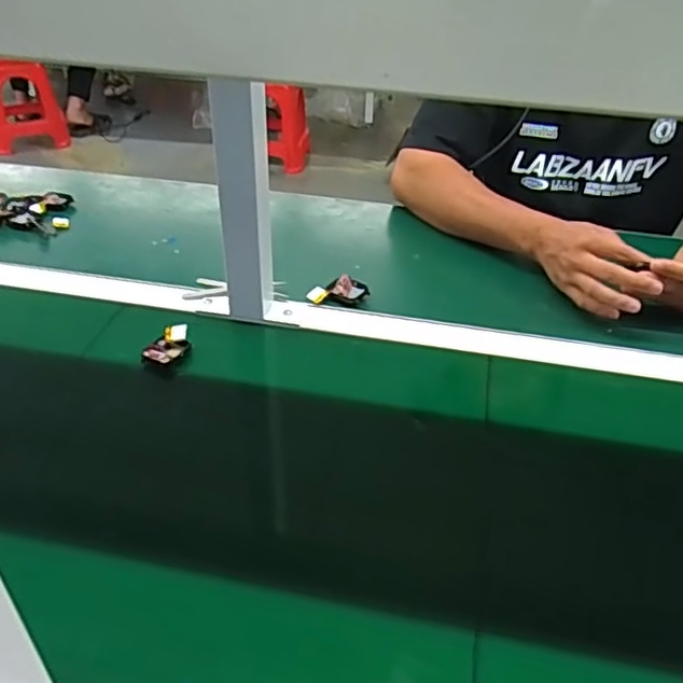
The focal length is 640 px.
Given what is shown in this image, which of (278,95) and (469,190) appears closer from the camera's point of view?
(469,190)

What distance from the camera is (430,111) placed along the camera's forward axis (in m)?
0.89

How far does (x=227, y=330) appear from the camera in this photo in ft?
2.26

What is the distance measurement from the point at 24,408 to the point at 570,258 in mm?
561

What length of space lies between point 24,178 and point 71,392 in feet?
1.94

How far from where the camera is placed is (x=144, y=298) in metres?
0.72

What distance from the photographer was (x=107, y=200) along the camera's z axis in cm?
92.5

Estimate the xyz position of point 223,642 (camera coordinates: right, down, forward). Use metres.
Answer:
(-0.074, 0.190, 0.407)

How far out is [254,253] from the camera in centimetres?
65.2

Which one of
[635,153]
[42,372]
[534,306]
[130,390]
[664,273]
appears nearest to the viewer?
[42,372]

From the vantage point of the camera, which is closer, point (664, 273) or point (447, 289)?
point (664, 273)

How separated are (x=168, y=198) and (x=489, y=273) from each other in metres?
0.47

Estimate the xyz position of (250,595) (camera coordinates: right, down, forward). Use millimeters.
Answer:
(-60, 167, 423)

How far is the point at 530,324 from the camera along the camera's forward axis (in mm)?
734

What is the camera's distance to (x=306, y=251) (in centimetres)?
80.1

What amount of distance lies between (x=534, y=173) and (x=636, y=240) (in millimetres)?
232

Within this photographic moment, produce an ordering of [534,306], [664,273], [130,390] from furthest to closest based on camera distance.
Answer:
[534,306] > [664,273] > [130,390]

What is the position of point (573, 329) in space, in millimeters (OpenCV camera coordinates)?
(259, -14, 720)

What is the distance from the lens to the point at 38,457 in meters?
0.49

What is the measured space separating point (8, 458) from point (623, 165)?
82.7cm

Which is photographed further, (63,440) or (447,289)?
(447,289)

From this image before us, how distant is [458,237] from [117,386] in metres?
0.50

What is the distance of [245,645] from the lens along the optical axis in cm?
40.7
